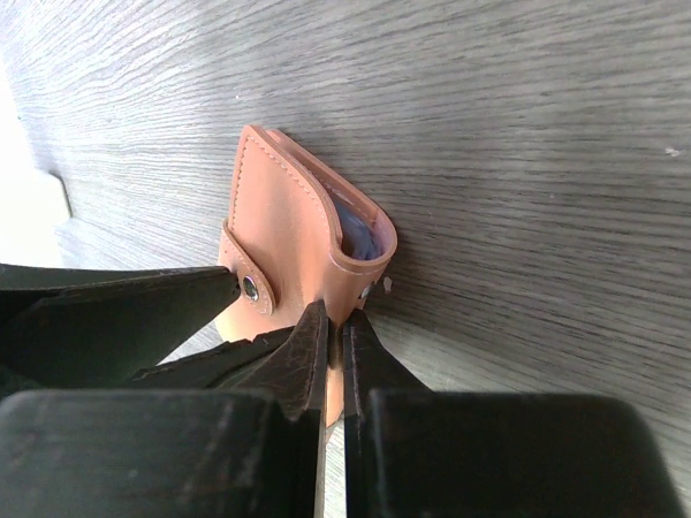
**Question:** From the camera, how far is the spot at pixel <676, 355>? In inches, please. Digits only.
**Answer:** 3.4

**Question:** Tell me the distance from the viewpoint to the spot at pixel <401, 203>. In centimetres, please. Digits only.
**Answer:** 12.8

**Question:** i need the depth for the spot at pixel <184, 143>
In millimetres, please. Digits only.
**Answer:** 220

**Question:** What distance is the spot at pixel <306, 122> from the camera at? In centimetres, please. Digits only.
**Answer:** 14.8

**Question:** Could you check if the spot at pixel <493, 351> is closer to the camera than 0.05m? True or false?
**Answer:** False

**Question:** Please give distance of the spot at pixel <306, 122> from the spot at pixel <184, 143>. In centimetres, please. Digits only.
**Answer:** 9.8

